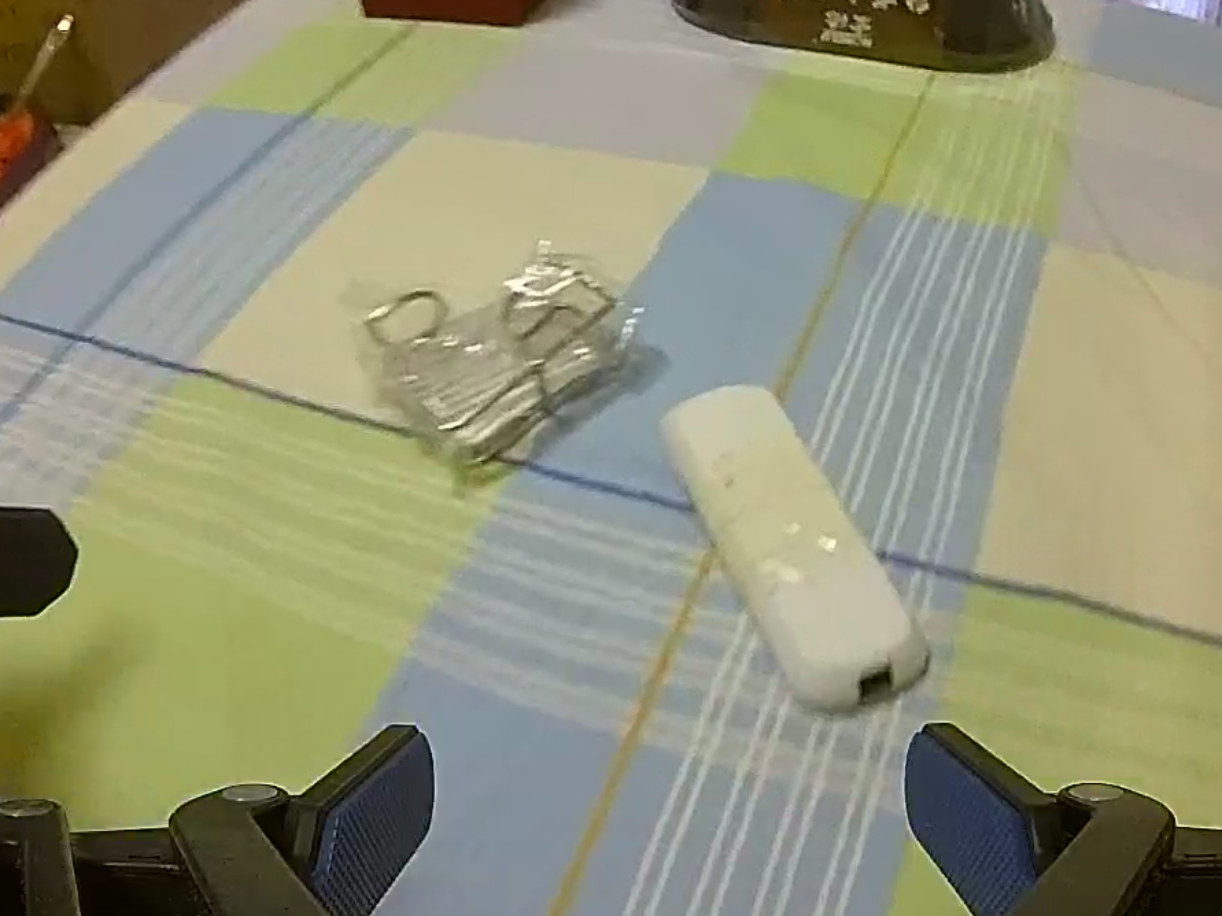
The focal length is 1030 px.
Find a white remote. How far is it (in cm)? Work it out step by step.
Location: (826, 608)
Edges: (732, 578), (846, 516)
Size in pixels = sqrt((846 - 732)^2 + (578 - 516)^2) = 130 px
True size ≈ 3.6 cm
Depth = focal length * true size / size in pixels = 1030 * 3.6 / 130 = 28.5 cm
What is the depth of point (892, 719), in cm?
26.1
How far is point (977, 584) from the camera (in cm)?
28.6
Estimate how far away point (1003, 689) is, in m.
0.264
